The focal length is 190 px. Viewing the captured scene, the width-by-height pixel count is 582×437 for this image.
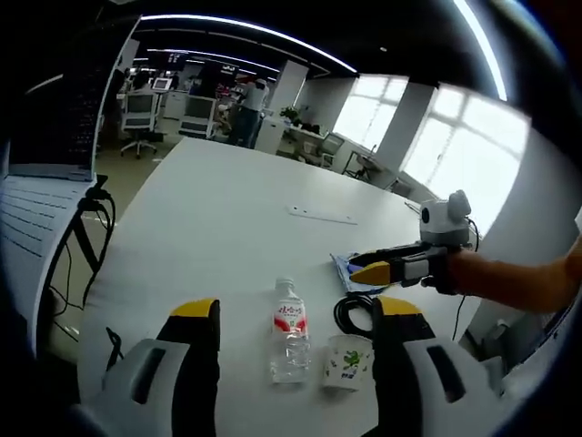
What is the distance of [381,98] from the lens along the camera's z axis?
10.208 ft

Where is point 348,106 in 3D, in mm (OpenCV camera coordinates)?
(1286, -2681, 4016)

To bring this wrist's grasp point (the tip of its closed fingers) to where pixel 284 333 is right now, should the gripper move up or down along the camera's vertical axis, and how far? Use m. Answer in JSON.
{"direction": "down", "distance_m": 0.101}

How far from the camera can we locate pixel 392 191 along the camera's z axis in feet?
8.000

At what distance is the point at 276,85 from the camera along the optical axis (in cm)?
487.1

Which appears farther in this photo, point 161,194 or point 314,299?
point 161,194

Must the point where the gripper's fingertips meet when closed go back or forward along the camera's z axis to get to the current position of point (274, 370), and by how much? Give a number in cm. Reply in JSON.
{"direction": "forward", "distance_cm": 6.6}

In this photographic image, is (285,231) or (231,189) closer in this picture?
(285,231)

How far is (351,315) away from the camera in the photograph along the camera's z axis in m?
0.338

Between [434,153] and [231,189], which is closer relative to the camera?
[231,189]

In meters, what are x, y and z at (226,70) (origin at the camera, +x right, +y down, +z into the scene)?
(-1.130, -2.381, 2.301)

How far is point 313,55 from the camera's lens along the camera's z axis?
12.749 feet

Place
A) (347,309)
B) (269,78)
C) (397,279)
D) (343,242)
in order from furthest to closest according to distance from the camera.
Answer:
(269,78) > (343,242) > (347,309) > (397,279)

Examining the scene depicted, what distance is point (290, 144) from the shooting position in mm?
5240

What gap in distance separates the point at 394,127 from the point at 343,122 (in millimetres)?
1675

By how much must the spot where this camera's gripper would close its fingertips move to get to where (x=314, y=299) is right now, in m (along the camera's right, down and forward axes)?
(0.037, 0.109, 0.219)

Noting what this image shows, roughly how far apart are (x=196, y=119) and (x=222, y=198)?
2233 millimetres

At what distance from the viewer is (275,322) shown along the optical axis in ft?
0.757

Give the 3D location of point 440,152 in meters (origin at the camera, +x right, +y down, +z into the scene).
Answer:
(2.092, -0.929, 2.077)

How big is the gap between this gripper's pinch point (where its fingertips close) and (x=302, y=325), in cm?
14.3

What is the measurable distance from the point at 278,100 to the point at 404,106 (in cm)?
394.7

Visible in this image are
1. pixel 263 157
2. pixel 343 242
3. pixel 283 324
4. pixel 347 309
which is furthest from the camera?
pixel 263 157

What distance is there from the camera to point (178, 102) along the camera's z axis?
11.787 feet

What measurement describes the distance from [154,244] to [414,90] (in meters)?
3.832

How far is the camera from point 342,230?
0.620m

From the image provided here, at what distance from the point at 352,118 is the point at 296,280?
4.452m

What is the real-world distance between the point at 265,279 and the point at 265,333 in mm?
110
